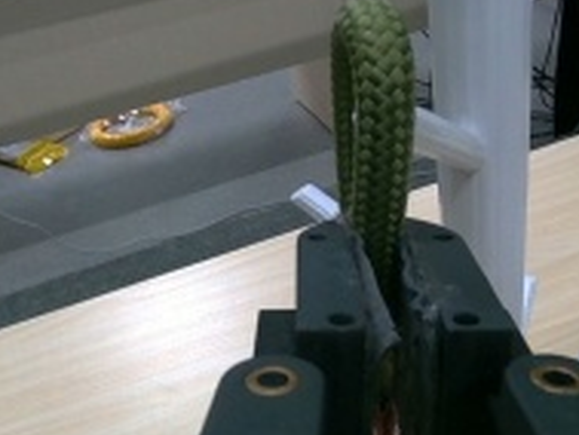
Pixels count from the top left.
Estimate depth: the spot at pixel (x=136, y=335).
39.8 centimeters
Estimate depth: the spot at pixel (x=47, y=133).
150.7 centimeters
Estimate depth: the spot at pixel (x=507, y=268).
14.9 centimeters
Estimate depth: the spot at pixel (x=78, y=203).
187.1 centimeters
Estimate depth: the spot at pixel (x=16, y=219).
184.3 centimeters
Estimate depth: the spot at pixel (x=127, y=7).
144.0 centimeters
